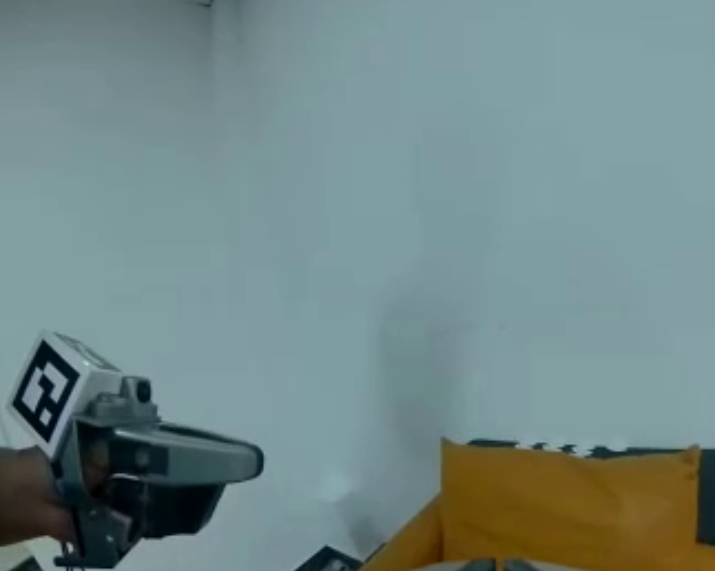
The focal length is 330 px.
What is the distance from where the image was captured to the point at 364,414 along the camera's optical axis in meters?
1.03

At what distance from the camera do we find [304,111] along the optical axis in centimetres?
109.8

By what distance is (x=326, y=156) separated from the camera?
1.03m

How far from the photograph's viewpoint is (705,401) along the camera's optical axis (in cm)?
33.5

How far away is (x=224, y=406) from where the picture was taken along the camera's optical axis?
123.3cm

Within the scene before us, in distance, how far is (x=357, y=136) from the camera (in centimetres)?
93.3

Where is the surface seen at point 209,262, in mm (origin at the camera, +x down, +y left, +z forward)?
(-99, 543, 1331)

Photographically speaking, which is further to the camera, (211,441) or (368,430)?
(368,430)

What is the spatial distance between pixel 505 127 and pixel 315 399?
103.5 cm

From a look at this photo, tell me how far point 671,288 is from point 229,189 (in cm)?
149.6

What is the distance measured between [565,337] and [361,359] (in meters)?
0.60

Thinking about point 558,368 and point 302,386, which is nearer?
point 558,368

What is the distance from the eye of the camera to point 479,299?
69.3 cm

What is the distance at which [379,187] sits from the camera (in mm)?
885

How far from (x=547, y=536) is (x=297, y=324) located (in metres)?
1.02

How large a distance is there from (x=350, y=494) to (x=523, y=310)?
1018mm

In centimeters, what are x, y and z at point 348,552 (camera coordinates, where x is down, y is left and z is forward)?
(116.2, 13.9, 125.6)

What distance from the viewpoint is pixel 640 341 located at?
0.44 meters

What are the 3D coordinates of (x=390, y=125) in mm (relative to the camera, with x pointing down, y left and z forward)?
(-391, -59, 847)

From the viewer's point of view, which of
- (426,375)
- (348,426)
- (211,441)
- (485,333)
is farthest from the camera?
(348,426)

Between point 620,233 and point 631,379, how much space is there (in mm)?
273

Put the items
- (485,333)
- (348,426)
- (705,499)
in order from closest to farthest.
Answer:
(705,499), (485,333), (348,426)

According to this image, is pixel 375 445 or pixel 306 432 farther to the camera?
pixel 306 432
